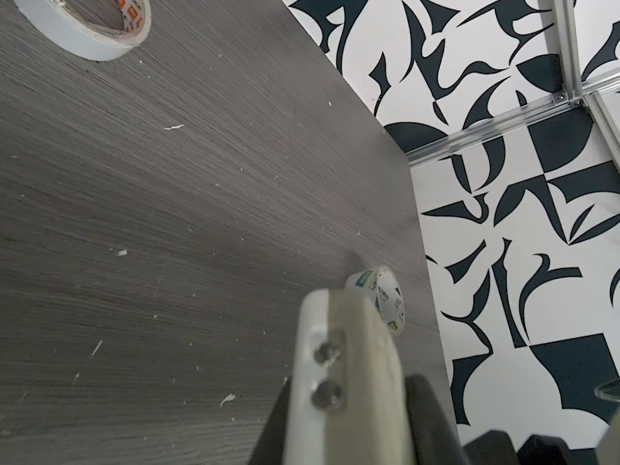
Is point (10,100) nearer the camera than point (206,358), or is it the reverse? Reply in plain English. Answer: Pretty sure it's point (10,100).
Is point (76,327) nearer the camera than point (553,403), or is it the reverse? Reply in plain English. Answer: Pretty sure it's point (76,327).
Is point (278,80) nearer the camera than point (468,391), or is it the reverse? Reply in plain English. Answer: Pretty sure it's point (278,80).
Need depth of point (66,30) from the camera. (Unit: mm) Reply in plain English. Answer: Point (66,30) sits about 274 mm away.
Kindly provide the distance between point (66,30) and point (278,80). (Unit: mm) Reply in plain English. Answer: Approximately 294 mm.
